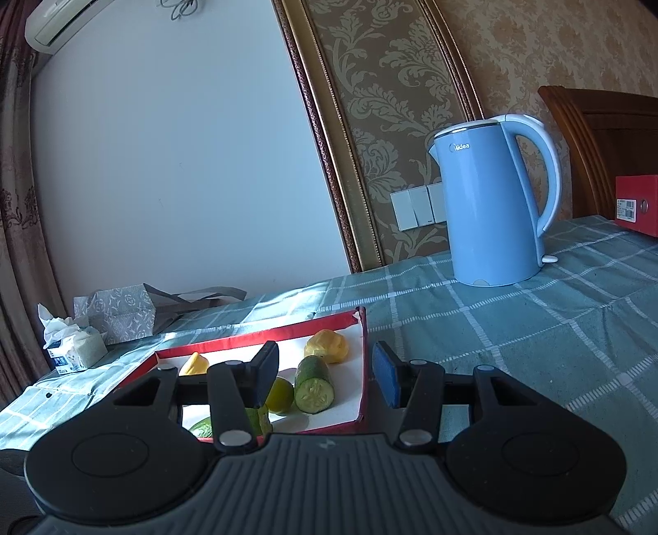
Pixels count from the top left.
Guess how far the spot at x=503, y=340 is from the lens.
26.2 cm
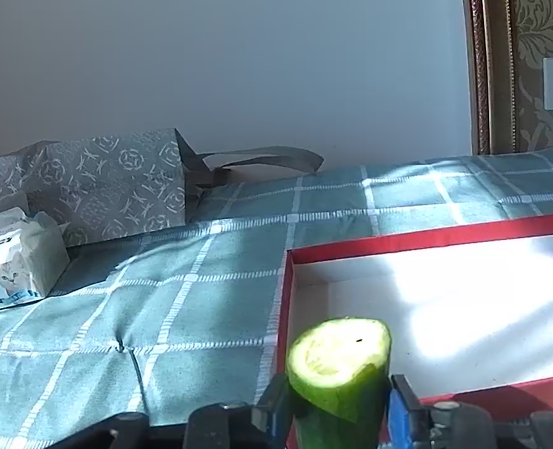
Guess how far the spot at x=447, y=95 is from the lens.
73.5 cm
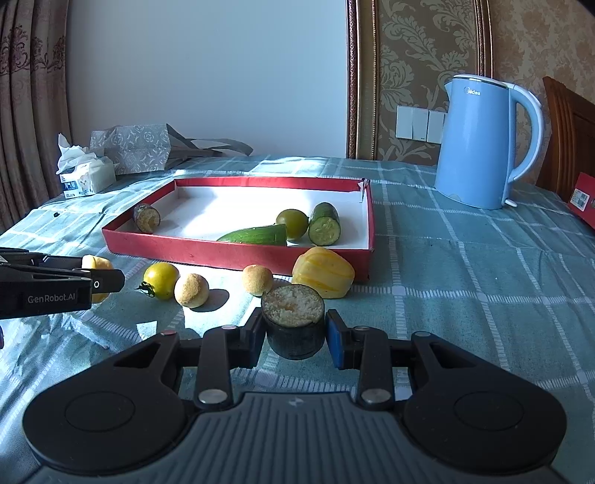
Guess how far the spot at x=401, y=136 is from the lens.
66.4 cm
